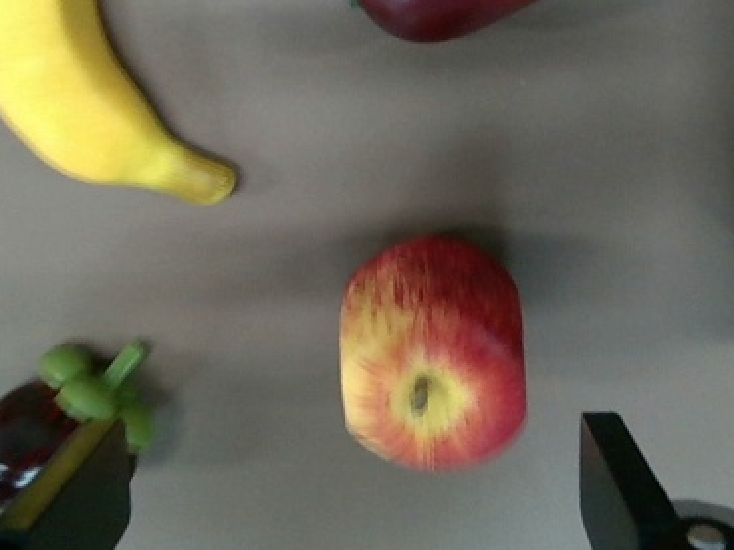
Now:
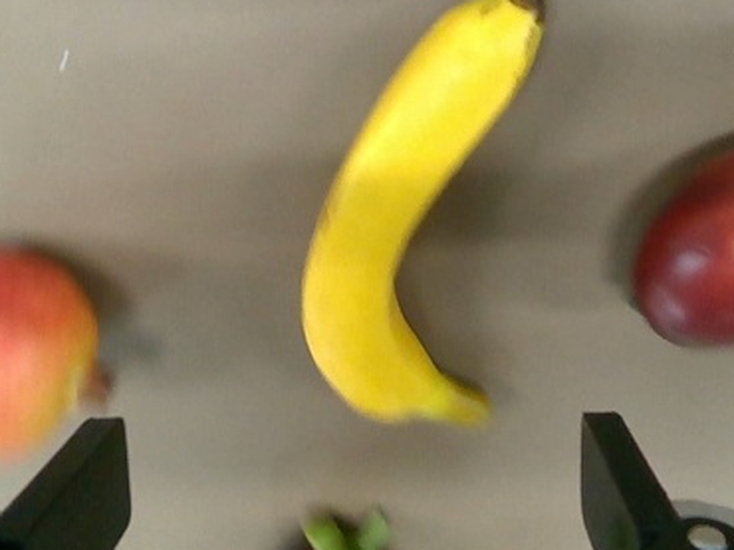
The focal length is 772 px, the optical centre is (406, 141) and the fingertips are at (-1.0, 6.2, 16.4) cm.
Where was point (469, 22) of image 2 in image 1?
out of view
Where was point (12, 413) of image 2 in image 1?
out of view
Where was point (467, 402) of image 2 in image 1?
[204, 175]
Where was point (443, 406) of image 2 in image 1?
[171, 176]
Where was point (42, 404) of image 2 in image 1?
out of view
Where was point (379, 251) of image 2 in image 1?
out of view
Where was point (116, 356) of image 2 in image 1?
out of view
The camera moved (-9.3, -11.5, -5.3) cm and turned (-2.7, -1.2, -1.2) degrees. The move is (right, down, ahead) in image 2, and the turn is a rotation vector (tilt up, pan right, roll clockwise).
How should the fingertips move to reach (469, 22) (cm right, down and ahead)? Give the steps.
In image 1: out of view, so can't triangulate
Estimated depth ≈ 24.9 cm
Right of the camera = (x - centre x) × depth / focal length = (469 - 406) × 24.9 / 772 = 2.0 cm
Down from the camera = (y - centre y) × depth / focal length = (22 - 141) × 24.9 / 772 = -3.8 cm
From the fingertips = (right, down, depth) - fingertips = (2.0, -3.8, 24.9) - (-1.0, 6.2, 16.4) = (3.0, -10.0, 8.5) cm
Between the fingers? no
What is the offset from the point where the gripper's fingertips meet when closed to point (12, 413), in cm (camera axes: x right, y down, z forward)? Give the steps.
In image 1: out of view, so can't triangulate
Estimated depth ≈ 27.7 cm
Right of the camera ≈ -14.3 cm
Down from the camera ≈ 9.9 cm
From the fingertips = (right, down, depth) - fingertips = (-14.3, 9.9, 27.7) - (-1.0, 6.2, 16.4) = (-13.3, 3.7, 11.3) cm
Between the fingers? no
